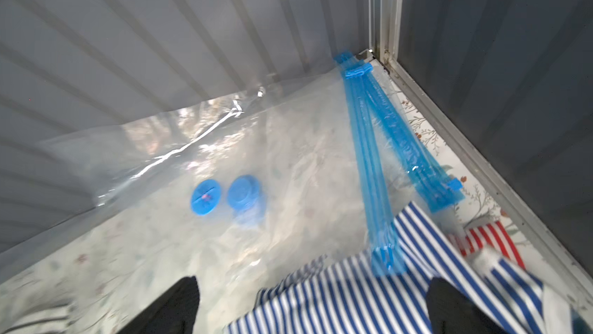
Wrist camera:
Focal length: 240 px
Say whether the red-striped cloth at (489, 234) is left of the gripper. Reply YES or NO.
NO

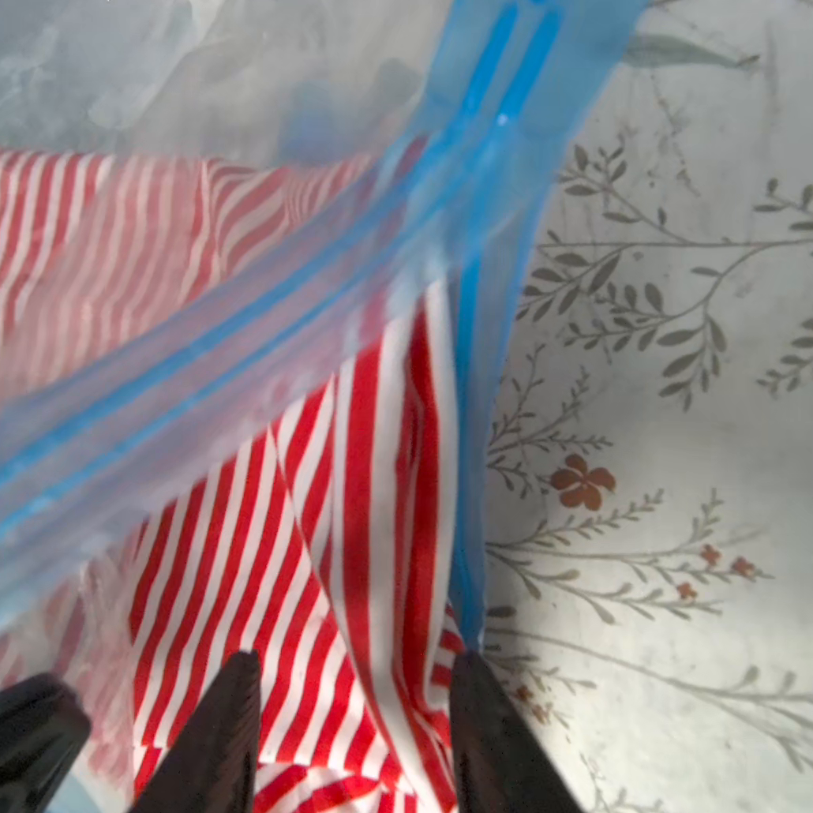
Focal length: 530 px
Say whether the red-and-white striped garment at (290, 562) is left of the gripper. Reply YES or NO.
YES

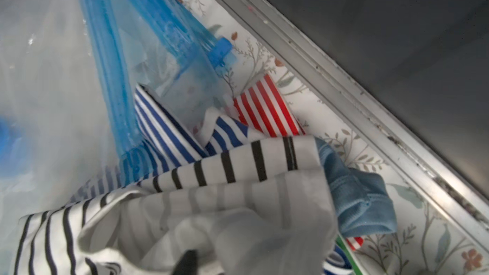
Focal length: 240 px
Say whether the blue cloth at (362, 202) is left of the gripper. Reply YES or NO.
NO

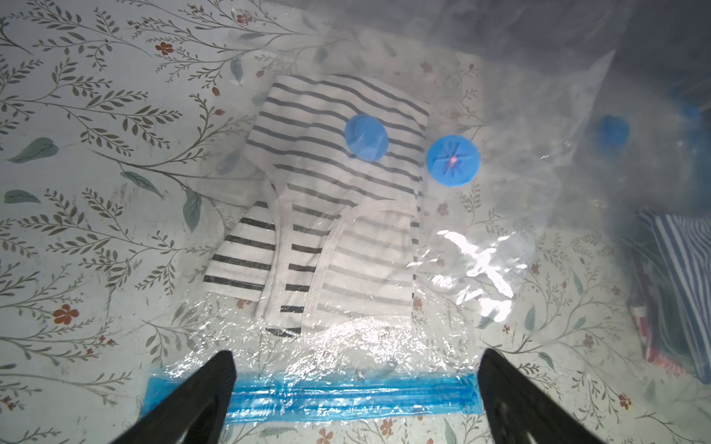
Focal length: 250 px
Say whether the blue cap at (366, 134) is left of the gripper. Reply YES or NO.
NO

